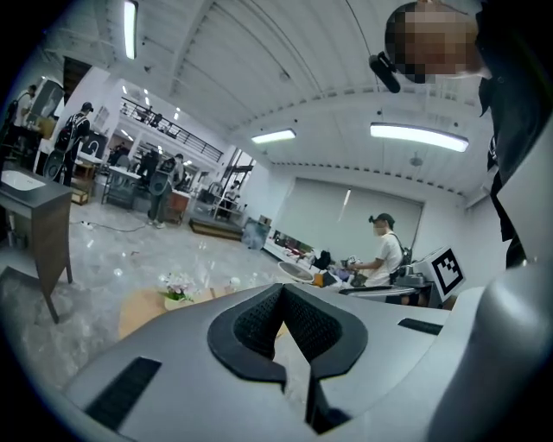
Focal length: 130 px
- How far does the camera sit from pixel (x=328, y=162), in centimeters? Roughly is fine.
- About 304 centimeters.
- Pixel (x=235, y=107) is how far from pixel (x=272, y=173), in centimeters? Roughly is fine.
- 250 centimeters or so.
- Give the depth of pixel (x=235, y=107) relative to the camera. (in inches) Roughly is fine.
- It's about 83 inches away.
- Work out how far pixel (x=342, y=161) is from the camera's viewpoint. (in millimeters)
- It's 2694 millimeters away.
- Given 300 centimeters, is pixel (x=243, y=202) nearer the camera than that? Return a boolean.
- false
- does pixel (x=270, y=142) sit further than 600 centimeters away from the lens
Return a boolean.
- false
